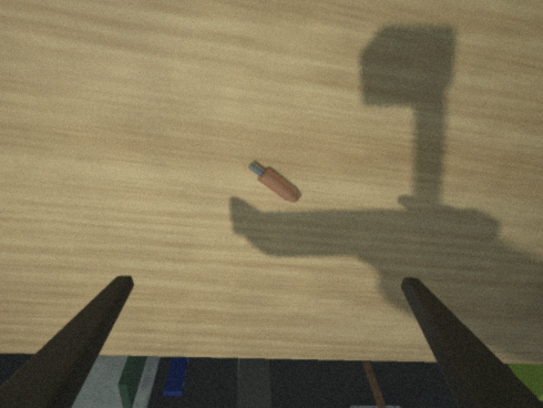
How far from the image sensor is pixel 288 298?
27.2cm

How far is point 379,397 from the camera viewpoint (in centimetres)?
152.2

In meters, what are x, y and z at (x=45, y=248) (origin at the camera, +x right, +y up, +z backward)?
(-0.176, -0.035, -0.220)

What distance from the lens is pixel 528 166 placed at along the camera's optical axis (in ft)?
0.694

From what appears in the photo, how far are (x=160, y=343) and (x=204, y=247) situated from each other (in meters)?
0.141

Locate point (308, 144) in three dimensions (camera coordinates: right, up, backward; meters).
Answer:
(0.025, 0.040, -0.190)

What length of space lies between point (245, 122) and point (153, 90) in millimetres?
56

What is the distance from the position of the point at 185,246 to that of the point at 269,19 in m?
0.169

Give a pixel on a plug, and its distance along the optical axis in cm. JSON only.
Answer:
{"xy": [275, 183], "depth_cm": 19.2}

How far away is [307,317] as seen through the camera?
0.290 metres

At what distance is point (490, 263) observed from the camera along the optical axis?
26.6cm

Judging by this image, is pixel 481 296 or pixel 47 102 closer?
pixel 47 102

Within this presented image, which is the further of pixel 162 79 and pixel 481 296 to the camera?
pixel 481 296

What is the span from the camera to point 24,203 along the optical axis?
7.80 inches

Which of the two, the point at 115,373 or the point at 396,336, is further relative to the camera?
the point at 115,373

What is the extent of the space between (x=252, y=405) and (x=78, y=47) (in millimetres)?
1537

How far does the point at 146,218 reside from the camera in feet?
0.696

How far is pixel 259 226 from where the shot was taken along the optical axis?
0.734 feet
